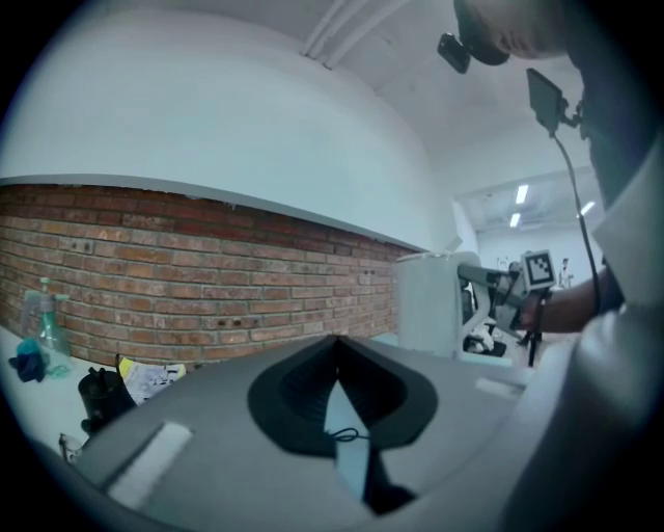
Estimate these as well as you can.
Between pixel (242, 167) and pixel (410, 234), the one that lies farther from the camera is pixel (410, 234).
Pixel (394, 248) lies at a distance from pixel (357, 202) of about 23.4 in.
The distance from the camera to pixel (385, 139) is 41.7 in.
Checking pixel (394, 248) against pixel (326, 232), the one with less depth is pixel (326, 232).
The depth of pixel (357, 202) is 30.5 in.
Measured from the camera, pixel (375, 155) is 36.6 in away.
